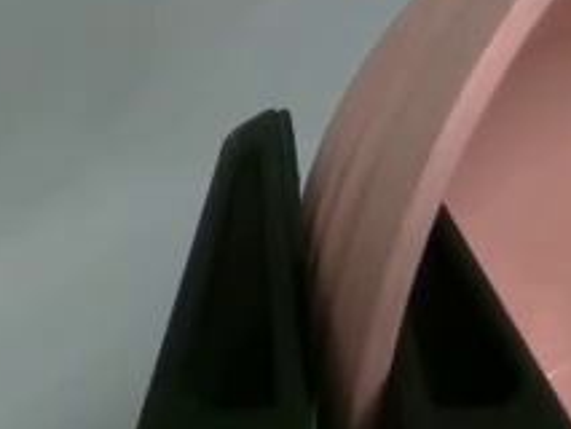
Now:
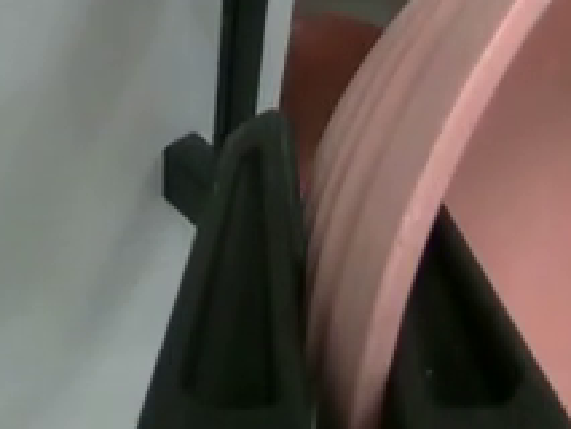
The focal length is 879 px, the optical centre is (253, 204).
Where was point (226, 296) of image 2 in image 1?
on the gripper
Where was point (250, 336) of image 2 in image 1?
on the gripper
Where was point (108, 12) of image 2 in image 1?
out of view
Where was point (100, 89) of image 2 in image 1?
out of view
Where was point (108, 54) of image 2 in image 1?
out of view
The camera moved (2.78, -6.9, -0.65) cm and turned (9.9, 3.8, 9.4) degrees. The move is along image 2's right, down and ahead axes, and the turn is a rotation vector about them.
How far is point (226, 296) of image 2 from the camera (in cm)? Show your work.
Match in image 1: it moves with the camera, so can't triangulate
Depth by eye ≈ 8.9 cm
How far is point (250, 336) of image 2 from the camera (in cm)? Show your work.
Match in image 1: it moves with the camera, so can't triangulate
Depth by eye ≈ 8.5 cm
